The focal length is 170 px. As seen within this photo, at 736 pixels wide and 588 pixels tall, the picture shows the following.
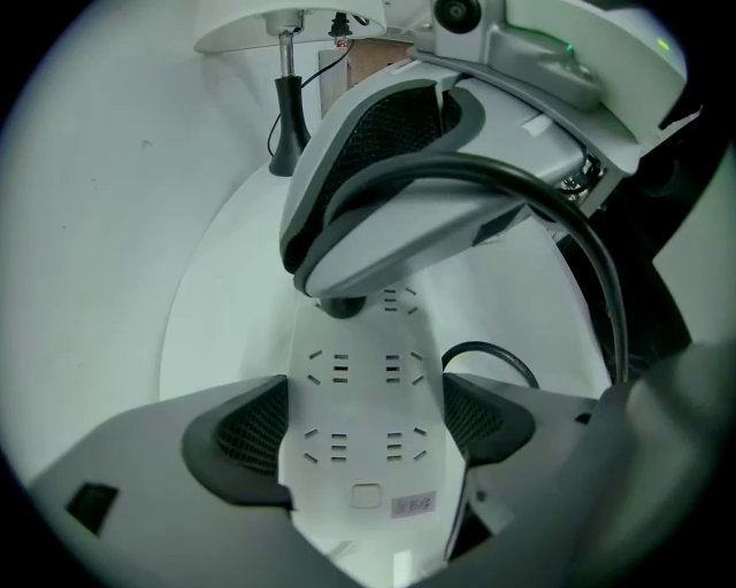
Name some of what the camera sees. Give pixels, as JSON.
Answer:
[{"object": "black plug", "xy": [342, 307]}, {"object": "white power strip", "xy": [359, 461]}]

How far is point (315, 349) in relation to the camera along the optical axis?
0.089 m

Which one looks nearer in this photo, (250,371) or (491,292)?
(250,371)

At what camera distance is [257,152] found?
0.735ft

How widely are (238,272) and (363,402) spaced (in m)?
0.158

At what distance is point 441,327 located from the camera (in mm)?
143

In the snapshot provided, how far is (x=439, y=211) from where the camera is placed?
0.126 feet

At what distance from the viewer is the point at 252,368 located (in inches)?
4.27

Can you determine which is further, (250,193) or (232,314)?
(250,193)

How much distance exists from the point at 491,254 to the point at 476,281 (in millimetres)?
62

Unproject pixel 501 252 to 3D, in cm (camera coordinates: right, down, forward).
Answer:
(18.4, -5.9, 20.2)

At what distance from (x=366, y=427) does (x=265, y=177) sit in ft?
1.116

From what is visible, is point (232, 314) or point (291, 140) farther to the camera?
point (291, 140)

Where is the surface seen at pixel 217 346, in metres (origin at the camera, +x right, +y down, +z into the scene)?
(-0.122, 0.042, 0.112)

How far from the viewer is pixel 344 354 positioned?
0.290ft

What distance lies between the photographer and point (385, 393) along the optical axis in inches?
3.22

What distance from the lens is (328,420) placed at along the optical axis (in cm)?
7.5

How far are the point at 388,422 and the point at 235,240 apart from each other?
0.219 m
